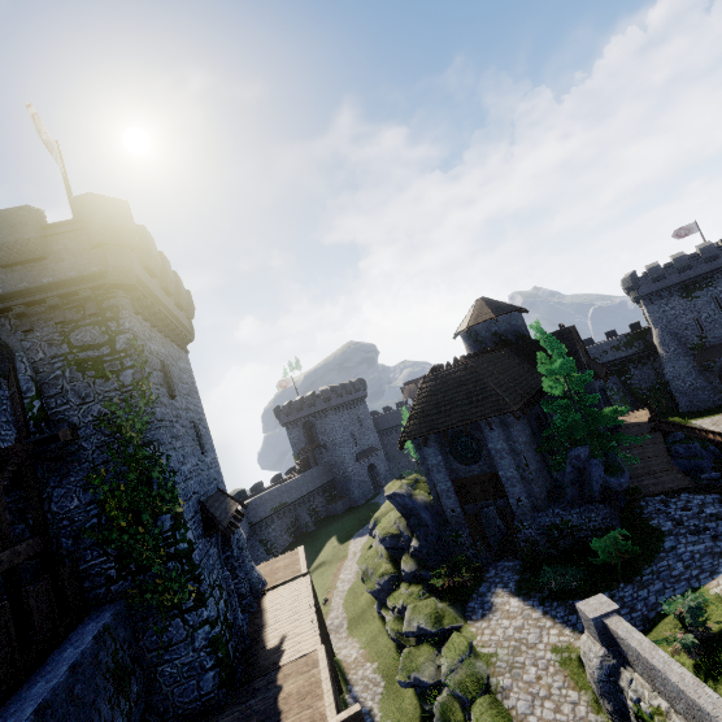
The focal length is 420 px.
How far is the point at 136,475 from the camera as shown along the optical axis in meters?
13.8

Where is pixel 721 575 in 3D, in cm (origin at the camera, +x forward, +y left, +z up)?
(1327, -1138, -677)

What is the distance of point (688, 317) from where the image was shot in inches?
1839

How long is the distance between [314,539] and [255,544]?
7.04 m

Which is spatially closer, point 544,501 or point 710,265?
point 544,501

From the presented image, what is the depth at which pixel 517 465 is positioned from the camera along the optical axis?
71.3ft

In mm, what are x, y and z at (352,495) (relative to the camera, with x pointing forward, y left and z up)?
(59732, 1132, -18969)

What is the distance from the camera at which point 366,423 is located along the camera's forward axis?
223ft

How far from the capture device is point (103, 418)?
45.7ft

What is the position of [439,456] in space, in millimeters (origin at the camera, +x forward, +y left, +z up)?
(23830, -4491, -5409)

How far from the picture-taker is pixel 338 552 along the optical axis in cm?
4335

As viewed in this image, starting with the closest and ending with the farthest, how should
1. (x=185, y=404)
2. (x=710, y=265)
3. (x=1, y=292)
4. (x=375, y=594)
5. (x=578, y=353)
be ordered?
(x=1, y=292) → (x=185, y=404) → (x=375, y=594) → (x=578, y=353) → (x=710, y=265)

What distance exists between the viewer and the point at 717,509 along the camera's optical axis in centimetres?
1690

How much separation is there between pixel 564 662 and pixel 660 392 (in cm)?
4729

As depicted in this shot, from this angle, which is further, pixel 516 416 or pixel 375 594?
pixel 375 594

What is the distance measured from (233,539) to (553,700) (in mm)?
14514

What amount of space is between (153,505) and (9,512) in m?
4.12

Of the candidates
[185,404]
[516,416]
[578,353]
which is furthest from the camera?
[578,353]

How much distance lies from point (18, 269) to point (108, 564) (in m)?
10.0

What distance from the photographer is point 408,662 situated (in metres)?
18.9

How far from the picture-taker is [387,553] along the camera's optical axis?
85.2ft

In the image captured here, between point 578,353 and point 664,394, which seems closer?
point 578,353

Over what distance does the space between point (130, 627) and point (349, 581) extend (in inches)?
929
